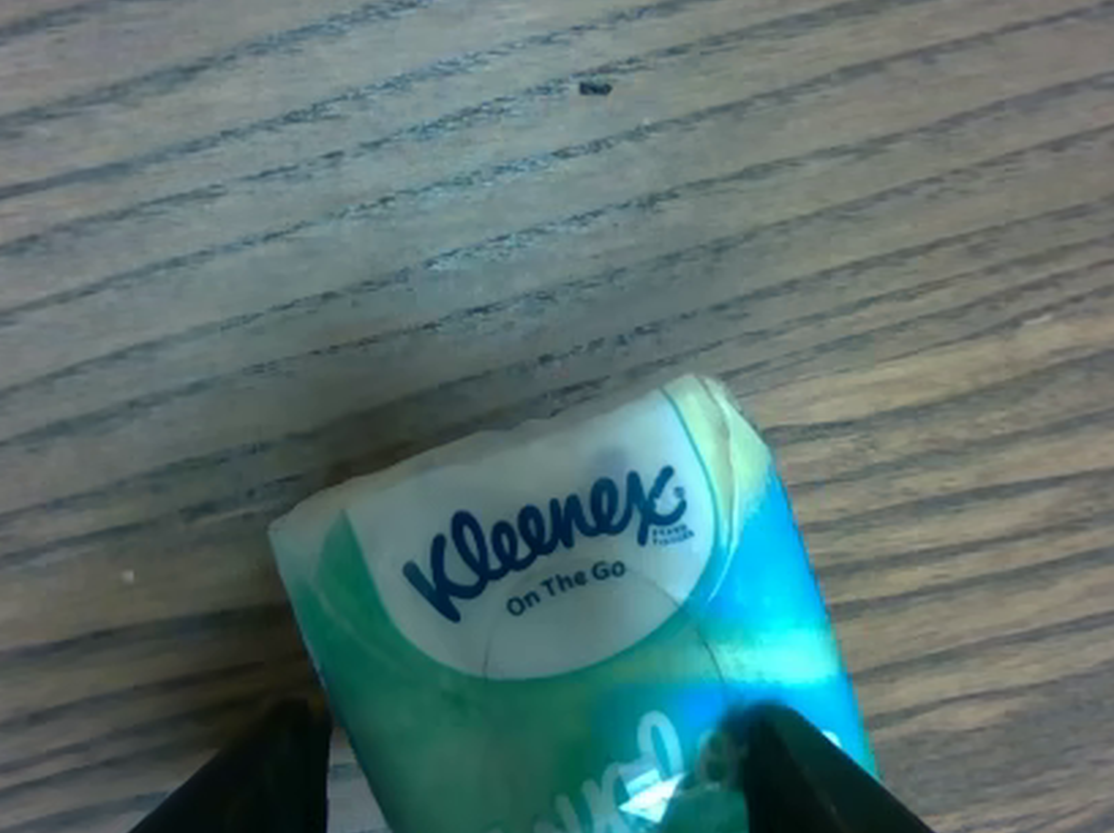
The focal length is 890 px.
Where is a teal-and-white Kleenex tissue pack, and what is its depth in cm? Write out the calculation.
Pixel: (548, 581)
Edge pixels: (363, 765), (823, 605)
Apparent span = √((823 - 363)² + (765 - 605)²) = 487 px
Actual span ≈ 5.0 cm
Depth = focal length · actual span / apparent span = 890 · 5.0 / 487 = 9.1 cm
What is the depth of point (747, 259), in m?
0.12
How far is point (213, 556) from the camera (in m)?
0.11
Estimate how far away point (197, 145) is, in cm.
11.1
